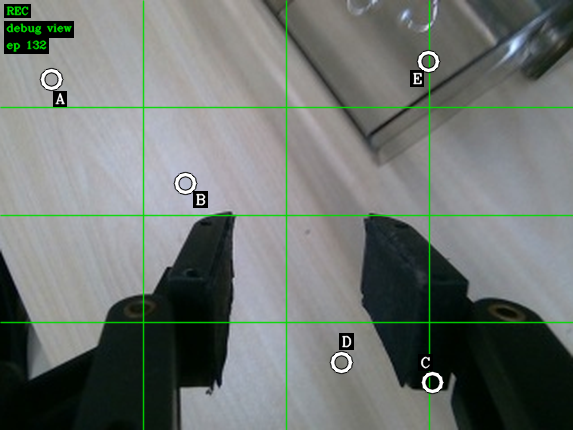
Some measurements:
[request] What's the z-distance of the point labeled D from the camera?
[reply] Approximately 17.5cm
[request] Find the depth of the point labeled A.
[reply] Approximately 20.7cm
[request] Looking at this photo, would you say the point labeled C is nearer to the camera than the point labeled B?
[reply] Yep
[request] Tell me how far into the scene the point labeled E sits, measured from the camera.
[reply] Approximately 18.1cm
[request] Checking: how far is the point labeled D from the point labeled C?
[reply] Approximately 10.8cm
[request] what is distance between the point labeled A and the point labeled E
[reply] Approximately 19.7cm
